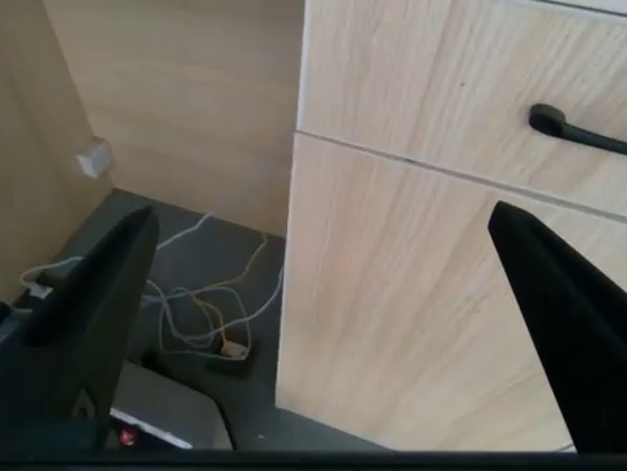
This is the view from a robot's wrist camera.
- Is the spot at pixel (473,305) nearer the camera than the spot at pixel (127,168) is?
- Yes.
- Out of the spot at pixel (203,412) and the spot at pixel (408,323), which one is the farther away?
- The spot at pixel (203,412).
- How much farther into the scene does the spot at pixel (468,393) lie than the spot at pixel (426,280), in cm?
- Around 20.0 centimeters.
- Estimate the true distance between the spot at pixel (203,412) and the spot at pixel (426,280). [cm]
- Around 80.1 centimeters.
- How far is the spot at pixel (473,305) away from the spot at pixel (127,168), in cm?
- Around 120.7 centimeters.
